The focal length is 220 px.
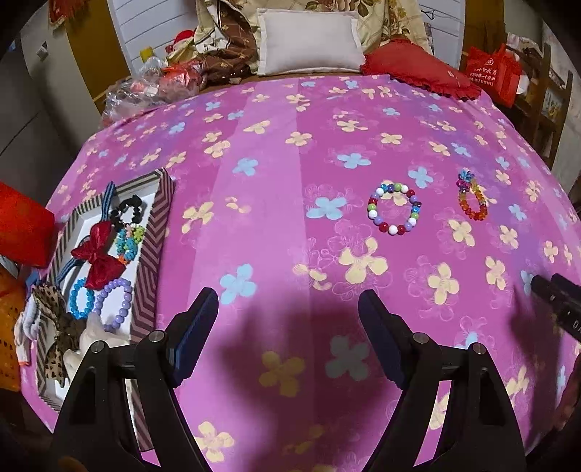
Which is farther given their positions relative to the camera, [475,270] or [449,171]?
[449,171]

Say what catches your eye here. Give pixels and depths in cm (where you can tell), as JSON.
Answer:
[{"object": "striped cardboard box", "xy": [149, 232], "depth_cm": 20.9}, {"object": "multicoloured round-bead bracelet", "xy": [394, 209]}]

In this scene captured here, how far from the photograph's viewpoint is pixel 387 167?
0.27 m

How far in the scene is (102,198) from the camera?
0.887ft

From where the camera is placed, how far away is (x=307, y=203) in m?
0.25

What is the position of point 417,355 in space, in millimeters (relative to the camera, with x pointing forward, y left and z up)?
(61, -46, -42)

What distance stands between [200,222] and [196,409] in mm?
200

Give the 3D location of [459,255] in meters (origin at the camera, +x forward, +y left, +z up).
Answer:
(0.187, -0.184, -0.019)

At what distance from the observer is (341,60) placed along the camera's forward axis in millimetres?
608

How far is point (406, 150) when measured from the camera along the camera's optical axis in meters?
0.29

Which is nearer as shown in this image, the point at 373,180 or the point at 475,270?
the point at 475,270

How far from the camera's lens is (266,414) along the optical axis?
134mm

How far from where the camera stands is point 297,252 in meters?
0.21

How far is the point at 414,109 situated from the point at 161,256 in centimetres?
53.7

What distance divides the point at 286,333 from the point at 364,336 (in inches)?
2.53

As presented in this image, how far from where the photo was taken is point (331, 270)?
0.20 metres

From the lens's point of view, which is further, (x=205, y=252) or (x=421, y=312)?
(x=205, y=252)

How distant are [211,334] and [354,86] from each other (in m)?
0.57
